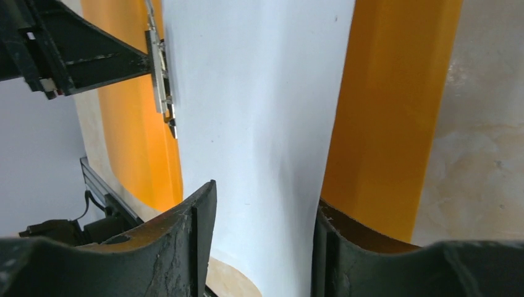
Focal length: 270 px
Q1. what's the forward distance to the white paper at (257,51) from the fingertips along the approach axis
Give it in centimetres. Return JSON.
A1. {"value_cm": 7.4}

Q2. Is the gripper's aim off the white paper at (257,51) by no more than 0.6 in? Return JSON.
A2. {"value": false}

